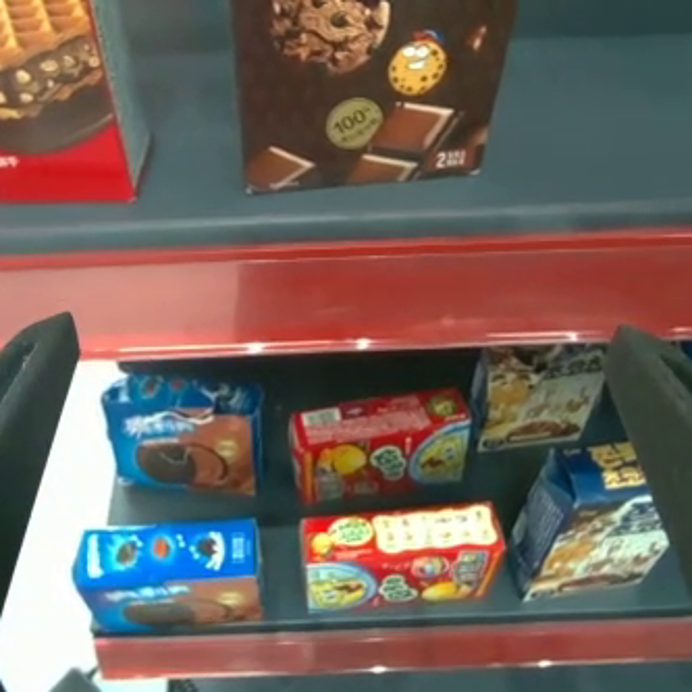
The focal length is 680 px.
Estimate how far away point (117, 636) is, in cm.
49.7
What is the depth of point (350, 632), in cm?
49.2
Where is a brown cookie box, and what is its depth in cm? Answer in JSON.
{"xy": [375, 84], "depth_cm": 21.6}
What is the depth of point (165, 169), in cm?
25.1
